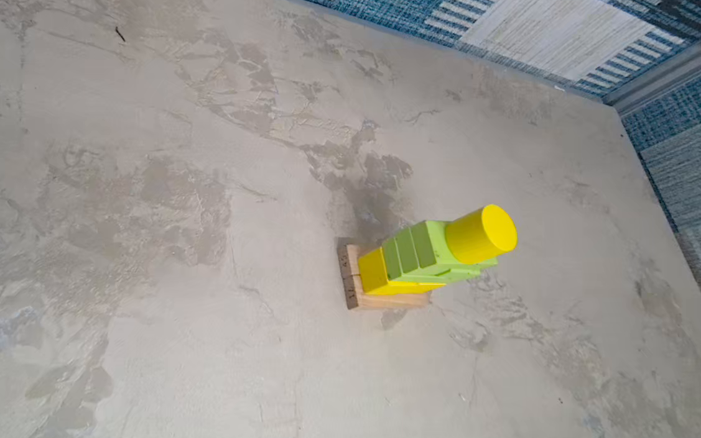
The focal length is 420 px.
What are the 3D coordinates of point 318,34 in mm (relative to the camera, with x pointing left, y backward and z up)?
(39, -471, 196)

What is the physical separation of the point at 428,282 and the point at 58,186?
291 millimetres

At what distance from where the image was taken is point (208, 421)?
26.6 cm

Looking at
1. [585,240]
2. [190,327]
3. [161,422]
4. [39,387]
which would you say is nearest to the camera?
[39,387]

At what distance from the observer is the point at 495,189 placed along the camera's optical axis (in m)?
0.543

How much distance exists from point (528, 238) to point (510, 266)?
0.055 m

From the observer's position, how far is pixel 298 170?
0.385 m

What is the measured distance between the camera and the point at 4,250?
222mm

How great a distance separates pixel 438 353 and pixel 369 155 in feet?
0.609

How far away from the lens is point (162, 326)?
10.53 inches

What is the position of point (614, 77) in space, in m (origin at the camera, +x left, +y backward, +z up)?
(-0.410, -0.808, 0.218)

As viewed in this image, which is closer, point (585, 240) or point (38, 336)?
point (38, 336)

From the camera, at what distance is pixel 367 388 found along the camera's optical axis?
0.347m

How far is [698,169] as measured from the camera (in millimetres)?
776

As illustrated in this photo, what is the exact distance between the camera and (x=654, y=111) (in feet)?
2.702

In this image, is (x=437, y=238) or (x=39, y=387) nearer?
(x=39, y=387)

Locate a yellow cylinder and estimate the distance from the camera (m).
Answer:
(480, 233), 0.301 m

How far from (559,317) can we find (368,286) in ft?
0.857
